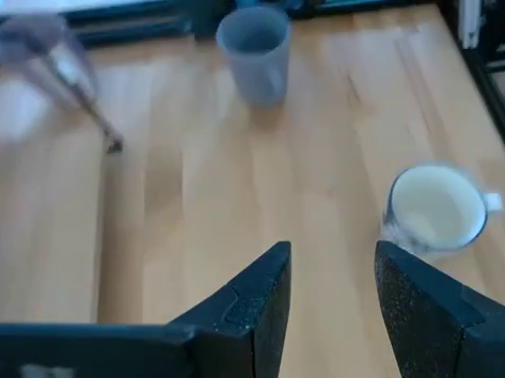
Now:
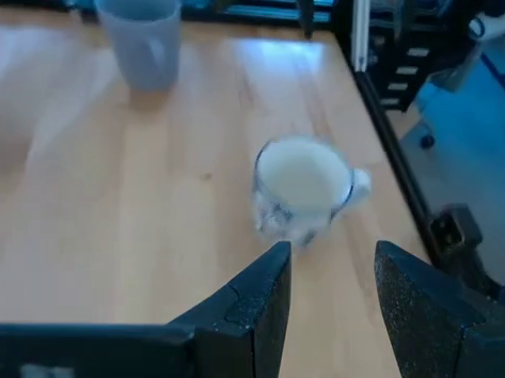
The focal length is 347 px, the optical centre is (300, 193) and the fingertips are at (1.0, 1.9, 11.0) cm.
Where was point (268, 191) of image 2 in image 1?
[406, 228]
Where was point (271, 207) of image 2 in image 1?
[408, 240]
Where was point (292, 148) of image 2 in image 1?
[422, 178]
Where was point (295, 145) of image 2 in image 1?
[424, 174]
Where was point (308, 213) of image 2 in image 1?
[446, 247]
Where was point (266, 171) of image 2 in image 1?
[400, 205]
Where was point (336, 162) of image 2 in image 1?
[467, 188]
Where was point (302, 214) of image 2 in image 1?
[439, 247]
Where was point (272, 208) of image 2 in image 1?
[409, 241]
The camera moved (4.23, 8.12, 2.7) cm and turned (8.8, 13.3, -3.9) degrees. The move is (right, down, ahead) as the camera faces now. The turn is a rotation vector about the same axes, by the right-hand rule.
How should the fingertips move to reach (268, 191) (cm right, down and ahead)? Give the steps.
Match in image 1: (406, 228)
Lens distortion: small
With the camera's turn undone = (406, 228) rotated by (-8.8, -13.3, 3.9) degrees = (320, 285)
Parallax in y = 285 − 191 = 94 px
Pixels from centre = 285 − 193 = 92 px
Depth = (focal length × move down − pixels from centre × move ahead) / parallax = (347 × 8.12 − 92 × 2.7) / 94 = (2817.64 − 248.4) / 94 = 2569.24 / 94 = 27.3 cm
Right of the camera = (x − centre x) × depth / focal length = (268 − 300) × 27.3 / 347 = -2.5 cm
Down from the camera = (y − centre y) × depth / focal length = (191 − 193) × 27.3 / 347 = -0.2 cm
Offset = (right, down, depth) − fingertips = (-2.5, -0.2, 27.3) − (1.0, 1.9, 11.0) = (-3.5, -2.1, 16.3) cm
Between the fingers? no
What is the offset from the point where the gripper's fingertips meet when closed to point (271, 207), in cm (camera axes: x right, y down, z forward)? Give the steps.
Match in image 1: (408, 240)
Lens distortion: small
With the camera's turn undone = (408, 240) rotated by (-8.8, -13.3, 3.9) degrees = (321, 297)
Parallax in y = 297 − 207 = 90 px
Pixels from centre = 297 − 193 = 104 px
Depth = (focal length × move down − pixels from centre × move ahead) / parallax = (347 × 8.12 − 104 × 2.7) / 90 = (2817.64 − 280.8) / 90 = 2536.84 / 90 = 28.2 cm
Right of the camera = (x − centre x) × depth / focal length = (271 − 300) × 28.2 / 347 = -2.4 cm
Down from the camera = (y − centre y) × depth / focal length = (207 − 193) × 28.2 / 347 = 1.1 cm
Offset = (right, down, depth) − fingertips = (-2.4, 1.1, 28.2) − (1.0, 1.9, 11.0) = (-3.4, -0.8, 17.2) cm
Between the fingers? no
